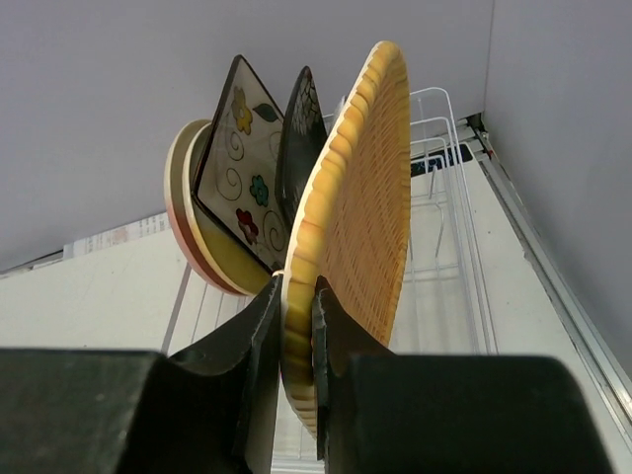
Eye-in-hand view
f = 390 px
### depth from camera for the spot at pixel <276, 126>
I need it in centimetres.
47.9

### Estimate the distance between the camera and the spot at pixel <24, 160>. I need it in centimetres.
52.9

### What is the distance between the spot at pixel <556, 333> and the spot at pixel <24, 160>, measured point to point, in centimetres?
69.4

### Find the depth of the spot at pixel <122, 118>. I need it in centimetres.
50.2

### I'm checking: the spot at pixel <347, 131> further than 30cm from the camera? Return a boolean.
false

